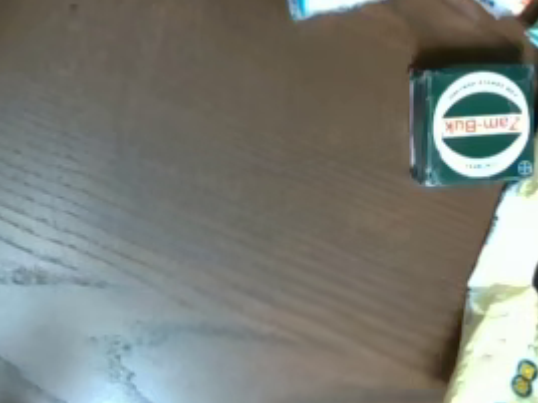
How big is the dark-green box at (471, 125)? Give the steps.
Physical size ≈ 6.5 cm
Edge pixels: (412, 125), (532, 125)
Size in the image = 532 − 412 = 120 px
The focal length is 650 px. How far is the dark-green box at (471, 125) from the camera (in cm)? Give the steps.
Depth = focal length × physical size ÷ size in the image = 650 × 6.5 ÷ 120 = 35.2 cm
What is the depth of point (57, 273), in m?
0.333
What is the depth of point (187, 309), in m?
0.346
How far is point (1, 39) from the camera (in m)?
0.321
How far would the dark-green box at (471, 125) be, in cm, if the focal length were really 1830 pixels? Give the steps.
Depth = focal length × physical size ÷ size in the image = 1830 × 6.5 ÷ 120 = 99.1 cm
